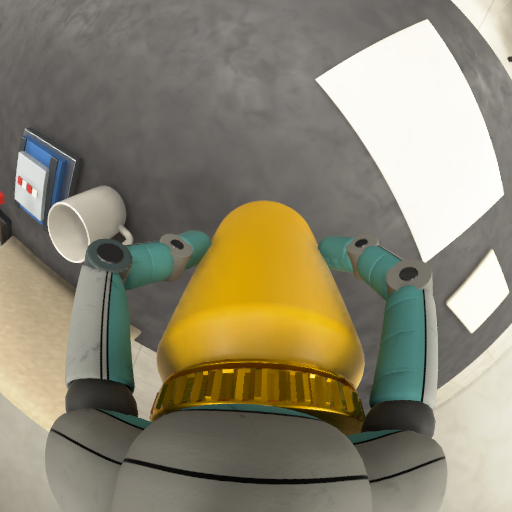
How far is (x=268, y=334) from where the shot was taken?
6.8cm

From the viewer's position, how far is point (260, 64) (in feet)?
0.730

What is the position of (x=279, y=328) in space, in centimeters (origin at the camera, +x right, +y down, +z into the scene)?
(0.7, 2.2, 6.9)

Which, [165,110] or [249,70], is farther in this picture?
[165,110]

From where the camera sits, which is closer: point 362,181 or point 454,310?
point 362,181

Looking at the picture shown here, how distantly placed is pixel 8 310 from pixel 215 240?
466 mm

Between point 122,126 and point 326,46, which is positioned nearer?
point 326,46

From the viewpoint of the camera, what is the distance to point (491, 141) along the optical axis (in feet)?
0.709

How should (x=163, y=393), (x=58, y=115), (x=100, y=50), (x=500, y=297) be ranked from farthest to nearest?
(x=500, y=297)
(x=58, y=115)
(x=100, y=50)
(x=163, y=393)

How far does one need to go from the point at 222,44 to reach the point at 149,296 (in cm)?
43.2

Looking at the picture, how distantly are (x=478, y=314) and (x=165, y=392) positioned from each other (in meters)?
0.668

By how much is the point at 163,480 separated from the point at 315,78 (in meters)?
0.337

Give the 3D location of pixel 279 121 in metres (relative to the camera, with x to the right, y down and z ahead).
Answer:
(0.030, -0.169, 0.259)

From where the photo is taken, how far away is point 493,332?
0.427 meters

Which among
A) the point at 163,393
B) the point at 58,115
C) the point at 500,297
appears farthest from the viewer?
the point at 500,297

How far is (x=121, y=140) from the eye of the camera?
0.274 metres

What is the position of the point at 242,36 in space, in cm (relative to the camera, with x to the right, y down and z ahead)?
(-1.7, -28.0, 20.3)

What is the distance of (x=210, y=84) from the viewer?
0.238 metres

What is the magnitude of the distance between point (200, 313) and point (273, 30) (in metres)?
0.331

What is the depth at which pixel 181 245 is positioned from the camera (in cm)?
12.3

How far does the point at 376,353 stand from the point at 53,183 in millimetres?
722

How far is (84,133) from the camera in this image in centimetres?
26.6

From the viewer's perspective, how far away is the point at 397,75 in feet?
0.670
